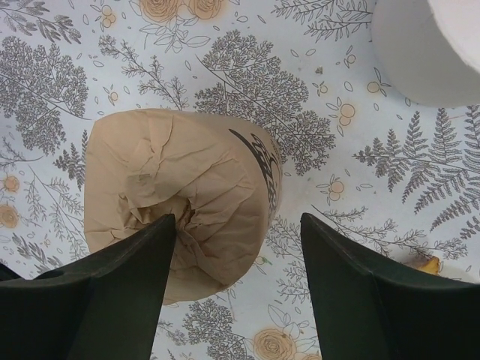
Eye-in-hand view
If you cut the picture in two and binned the half with the plain white paper-towel roll at <425, 39>, which half, left or right, did you bin?
Right.
Rejecting the object shown lower in the frame, which of the plain white paper-towel roll at <425, 39> or the tan paper towel roll at <205, 169> would be chosen?
The plain white paper-towel roll.
In image coordinates where x increases rightward, what sign, negative or positive, does the horizontal displacement from the tan paper towel roll at <205, 169> to the plain white paper-towel roll at <425, 39> have?
Positive.
